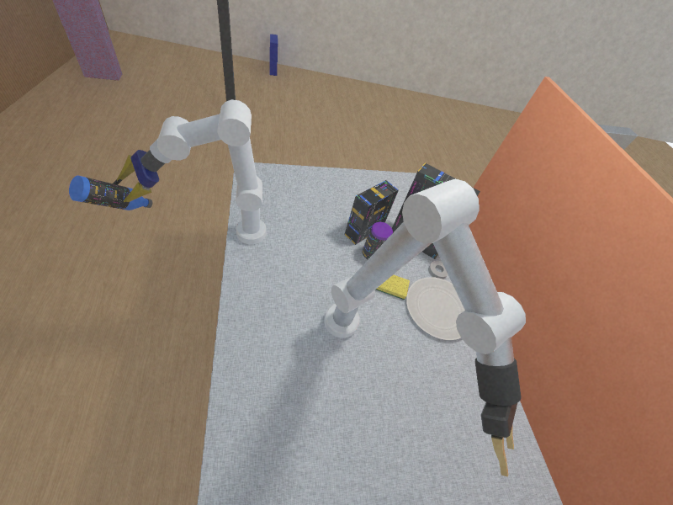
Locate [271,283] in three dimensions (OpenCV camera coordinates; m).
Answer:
(-0.213, 0.100, 1.081)

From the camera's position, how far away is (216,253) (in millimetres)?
2094

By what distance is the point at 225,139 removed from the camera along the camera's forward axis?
0.83 metres

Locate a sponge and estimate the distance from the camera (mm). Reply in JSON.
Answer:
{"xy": [395, 287], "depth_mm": 1124}

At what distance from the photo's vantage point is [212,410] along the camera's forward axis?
2.726 ft

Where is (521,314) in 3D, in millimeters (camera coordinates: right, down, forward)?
(326, 109, 585)

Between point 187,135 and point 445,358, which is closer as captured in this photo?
point 187,135

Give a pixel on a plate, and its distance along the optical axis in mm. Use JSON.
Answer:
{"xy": [435, 307], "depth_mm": 1127}

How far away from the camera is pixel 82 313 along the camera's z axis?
5.680 feet

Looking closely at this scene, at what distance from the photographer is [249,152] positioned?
35.45 inches

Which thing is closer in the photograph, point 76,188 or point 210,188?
point 76,188

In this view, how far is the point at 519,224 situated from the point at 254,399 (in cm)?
122.7

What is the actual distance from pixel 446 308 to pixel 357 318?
330 millimetres

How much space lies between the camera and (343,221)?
130.4cm

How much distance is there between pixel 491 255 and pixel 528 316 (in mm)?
335

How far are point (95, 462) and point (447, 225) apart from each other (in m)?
1.72

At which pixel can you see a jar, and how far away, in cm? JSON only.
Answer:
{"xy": [376, 238], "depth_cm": 111.1}

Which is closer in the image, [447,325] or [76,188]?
[76,188]

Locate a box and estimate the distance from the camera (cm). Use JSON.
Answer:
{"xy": [369, 210], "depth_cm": 111.3}

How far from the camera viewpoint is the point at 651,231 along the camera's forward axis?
3.001ft

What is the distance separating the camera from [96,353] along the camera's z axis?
1627 millimetres
